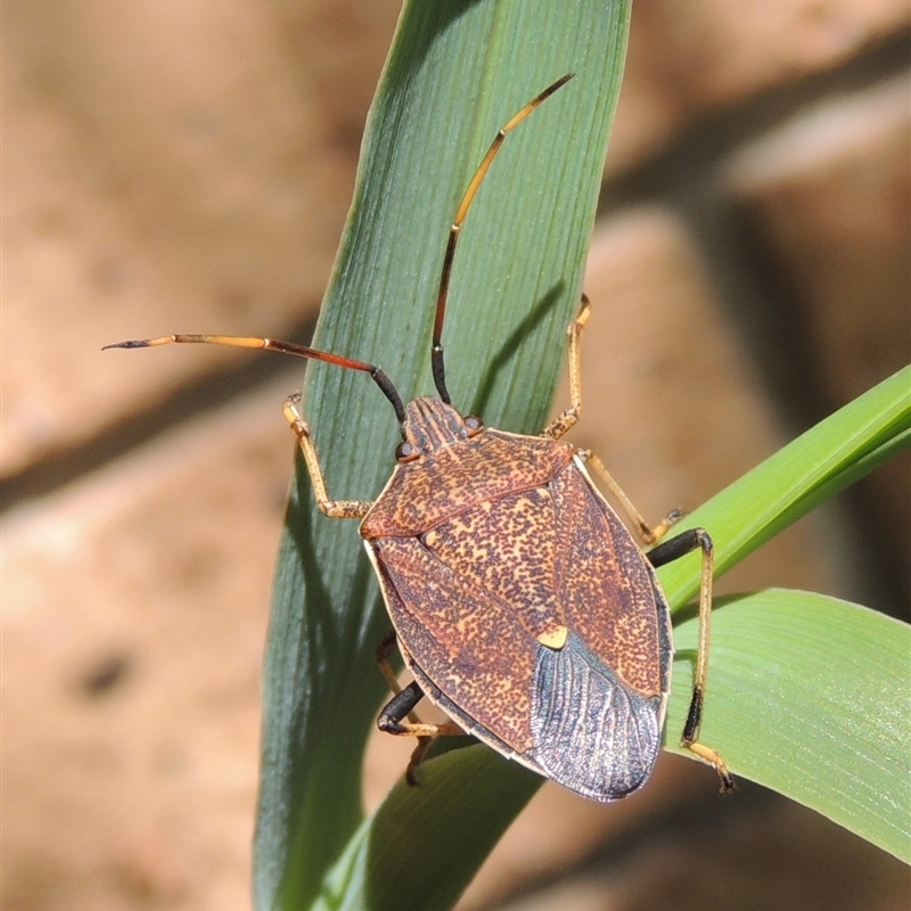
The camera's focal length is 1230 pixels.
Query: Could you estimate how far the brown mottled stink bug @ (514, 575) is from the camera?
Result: 4 centimetres.
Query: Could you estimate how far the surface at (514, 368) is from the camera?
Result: 4 centimetres.
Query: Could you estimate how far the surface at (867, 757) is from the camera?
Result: 4 centimetres.
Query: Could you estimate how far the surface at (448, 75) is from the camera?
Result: 4 centimetres.
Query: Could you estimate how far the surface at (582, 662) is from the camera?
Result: 4 centimetres.
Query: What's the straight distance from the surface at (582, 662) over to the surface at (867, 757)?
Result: 1 centimetre.
